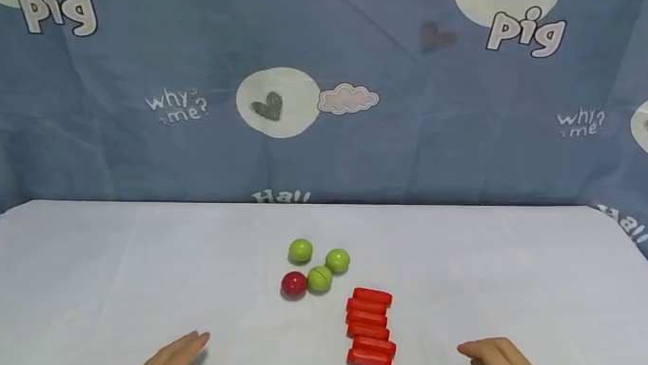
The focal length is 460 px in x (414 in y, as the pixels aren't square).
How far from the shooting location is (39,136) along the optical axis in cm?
70.3

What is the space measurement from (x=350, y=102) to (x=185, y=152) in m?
0.270

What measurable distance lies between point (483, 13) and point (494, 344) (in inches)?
17.28

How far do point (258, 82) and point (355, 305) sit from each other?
13.97 inches

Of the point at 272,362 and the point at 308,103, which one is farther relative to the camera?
the point at 308,103

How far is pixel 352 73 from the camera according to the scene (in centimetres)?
65.6

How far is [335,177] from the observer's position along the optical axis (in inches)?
31.25

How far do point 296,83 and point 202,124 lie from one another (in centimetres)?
16.0

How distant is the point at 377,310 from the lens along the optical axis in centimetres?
62.7

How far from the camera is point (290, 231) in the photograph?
2.466 feet

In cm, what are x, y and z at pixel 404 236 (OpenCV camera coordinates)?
(12.9, 9.3, 75.1)

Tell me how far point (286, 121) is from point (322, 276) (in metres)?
0.251

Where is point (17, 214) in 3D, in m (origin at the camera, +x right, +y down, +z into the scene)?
(-0.481, 0.053, 0.760)

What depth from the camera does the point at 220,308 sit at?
0.628 metres

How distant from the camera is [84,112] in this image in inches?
26.65

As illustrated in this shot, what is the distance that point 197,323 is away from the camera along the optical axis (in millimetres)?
612

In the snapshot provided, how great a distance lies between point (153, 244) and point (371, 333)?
13.52 inches

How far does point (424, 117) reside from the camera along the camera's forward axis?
2.339 ft

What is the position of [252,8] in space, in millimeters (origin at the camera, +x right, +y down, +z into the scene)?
(-95, -253, 579)

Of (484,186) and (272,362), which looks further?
(484,186)

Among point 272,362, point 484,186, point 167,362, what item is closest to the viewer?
point 167,362

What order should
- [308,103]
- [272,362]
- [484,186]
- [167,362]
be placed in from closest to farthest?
[167,362] → [272,362] → [308,103] → [484,186]
